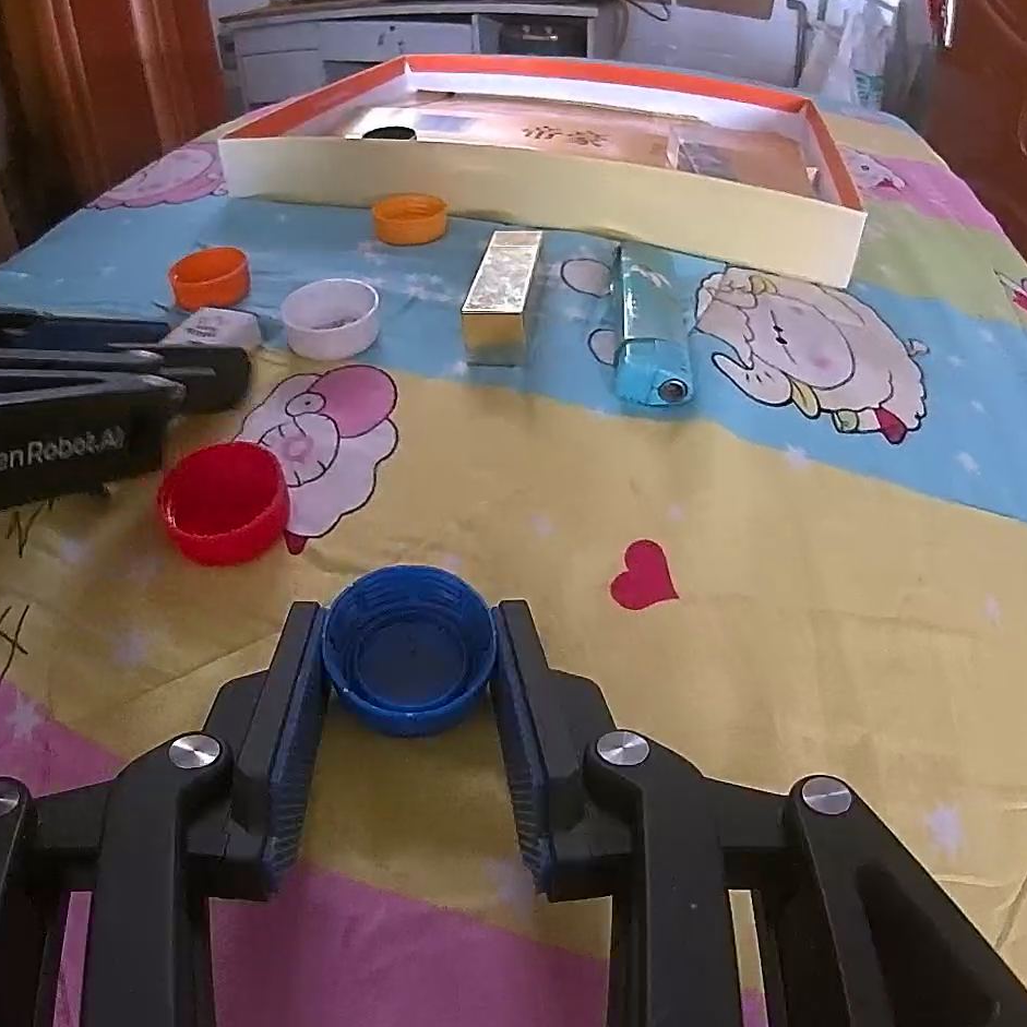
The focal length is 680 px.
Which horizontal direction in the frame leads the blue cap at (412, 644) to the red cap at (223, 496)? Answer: left
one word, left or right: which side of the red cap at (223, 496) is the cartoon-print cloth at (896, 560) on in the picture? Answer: right
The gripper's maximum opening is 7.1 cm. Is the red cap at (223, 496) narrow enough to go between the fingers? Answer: Yes
